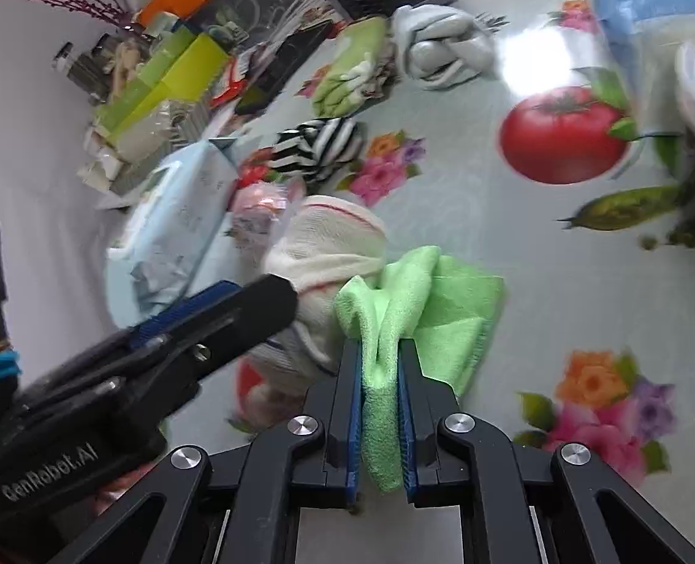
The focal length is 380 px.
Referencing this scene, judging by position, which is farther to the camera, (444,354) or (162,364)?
(444,354)

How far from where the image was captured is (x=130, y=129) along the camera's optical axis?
47.4 cm

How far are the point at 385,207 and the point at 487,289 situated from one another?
0.078 meters

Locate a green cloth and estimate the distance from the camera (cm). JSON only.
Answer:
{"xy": [425, 310], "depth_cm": 14.1}

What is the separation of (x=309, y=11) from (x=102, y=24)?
0.790 m

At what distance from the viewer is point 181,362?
9.3cm

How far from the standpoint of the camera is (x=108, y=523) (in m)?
0.050

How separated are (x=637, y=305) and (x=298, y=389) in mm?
132

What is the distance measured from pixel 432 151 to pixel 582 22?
0.146m

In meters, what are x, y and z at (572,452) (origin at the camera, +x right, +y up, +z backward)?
(0.050, -0.040, -0.068)

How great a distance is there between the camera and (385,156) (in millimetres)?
213

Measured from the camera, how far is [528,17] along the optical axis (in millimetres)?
197

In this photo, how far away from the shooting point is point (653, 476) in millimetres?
76

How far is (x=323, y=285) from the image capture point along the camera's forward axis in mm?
139

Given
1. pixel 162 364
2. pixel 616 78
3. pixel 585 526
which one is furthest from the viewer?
pixel 616 78

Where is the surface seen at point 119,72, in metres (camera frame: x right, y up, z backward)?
(-0.565, 0.490, -0.685)

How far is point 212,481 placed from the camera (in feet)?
0.228

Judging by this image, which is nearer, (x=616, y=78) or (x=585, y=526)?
(x=585, y=526)
